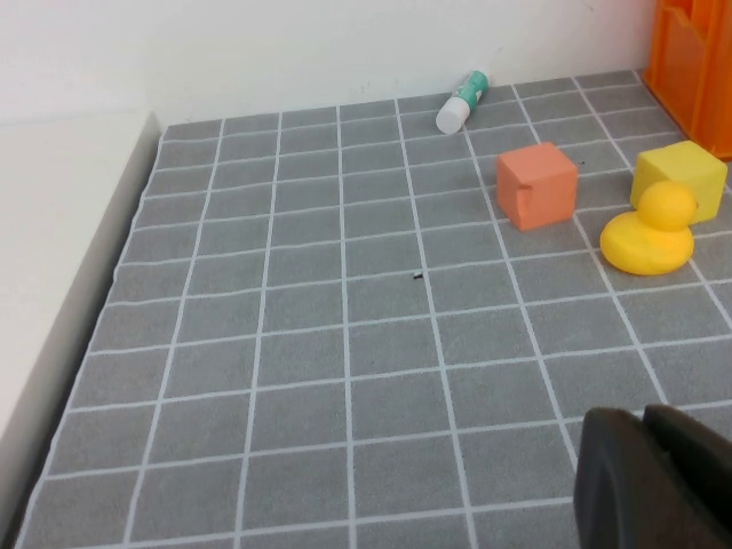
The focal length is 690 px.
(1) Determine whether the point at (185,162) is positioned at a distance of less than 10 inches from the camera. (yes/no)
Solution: No
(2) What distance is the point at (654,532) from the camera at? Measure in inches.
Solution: ~2.9 inches
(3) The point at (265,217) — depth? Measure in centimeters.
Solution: ~46.3 centimeters
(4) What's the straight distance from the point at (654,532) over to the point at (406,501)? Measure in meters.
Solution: ~0.227 meters
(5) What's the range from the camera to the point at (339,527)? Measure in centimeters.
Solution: ~28.5 centimeters
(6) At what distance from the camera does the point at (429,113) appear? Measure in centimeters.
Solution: ~54.3 centimeters
